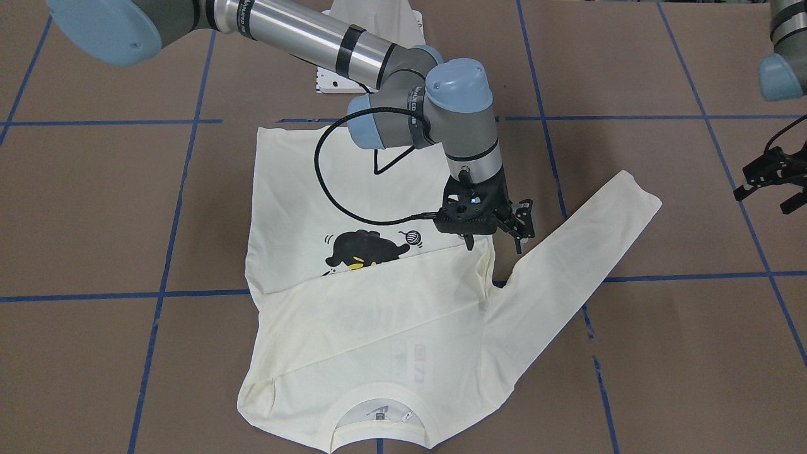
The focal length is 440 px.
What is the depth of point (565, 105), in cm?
105.1
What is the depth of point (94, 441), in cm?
70.4
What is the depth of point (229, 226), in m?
0.877
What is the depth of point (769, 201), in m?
0.964
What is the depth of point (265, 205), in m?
0.892
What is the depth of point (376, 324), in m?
0.802
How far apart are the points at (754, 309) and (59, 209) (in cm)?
139.3
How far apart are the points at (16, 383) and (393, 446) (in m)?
0.642
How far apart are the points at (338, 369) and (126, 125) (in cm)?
71.8
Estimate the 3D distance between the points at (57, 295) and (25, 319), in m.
0.061
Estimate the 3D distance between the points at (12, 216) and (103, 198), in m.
0.165
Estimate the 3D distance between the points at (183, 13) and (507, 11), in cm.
86.3
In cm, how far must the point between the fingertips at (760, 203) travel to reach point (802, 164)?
10.5
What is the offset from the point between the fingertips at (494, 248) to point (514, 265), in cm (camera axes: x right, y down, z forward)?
6.6, 4.0, 12.3
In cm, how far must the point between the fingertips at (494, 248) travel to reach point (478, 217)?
18.9
